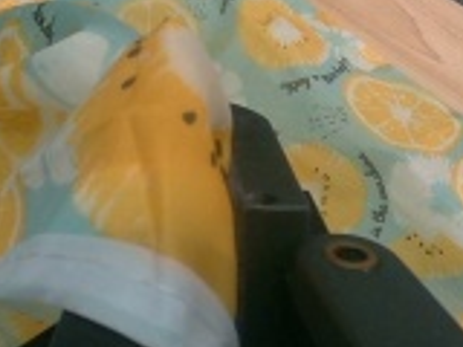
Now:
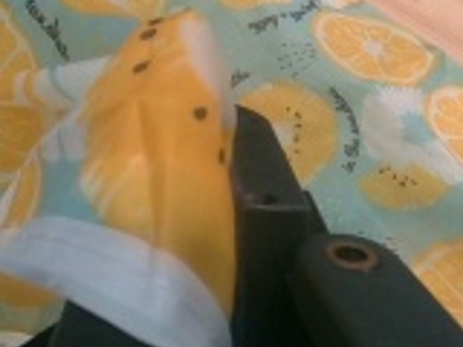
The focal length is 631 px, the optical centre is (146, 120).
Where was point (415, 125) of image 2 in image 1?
[443, 195]
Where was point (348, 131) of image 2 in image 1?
[377, 197]
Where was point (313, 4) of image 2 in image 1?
[344, 66]
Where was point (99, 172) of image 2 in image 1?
moved
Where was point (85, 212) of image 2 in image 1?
moved
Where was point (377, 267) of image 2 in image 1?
on the gripper
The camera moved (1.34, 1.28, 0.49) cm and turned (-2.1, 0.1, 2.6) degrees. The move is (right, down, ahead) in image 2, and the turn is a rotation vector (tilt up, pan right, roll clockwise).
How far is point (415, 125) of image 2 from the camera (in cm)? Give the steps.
Same point in image 1: (443, 195)
Lens distortion: small
Corrected for the turn = (443, 195) rotated by (2.1, -0.1, -2.6) degrees = (443, 158)
Shift in y = 158 - 125 = 33 px
Pixels from centre = 158 - 120 = 38 px
Depth = (focal length · move down - pixels from centre · move ahead) / shift = (631 · 1.28 - 38 · 0.49) / 33 = (807.68 - 18.62) / 33 = 789.06 / 33 = 23.9 cm
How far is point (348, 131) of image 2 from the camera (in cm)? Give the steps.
Same point in image 1: (377, 197)
Lens distortion: small
Corrected for the turn = (377, 197) rotated by (2.1, -0.1, -2.6) degrees = (378, 163)
Shift in y = 163 - 131 = 32 px
Pixels from centre = 163 - 120 = 43 px
Depth = (focal length · move down - pixels from centre · move ahead) / shift = (631 · 1.28 - 43 · 0.49) / 32 = (807.68 - 21.07) / 32 = 786.61 / 32 = 24.6 cm
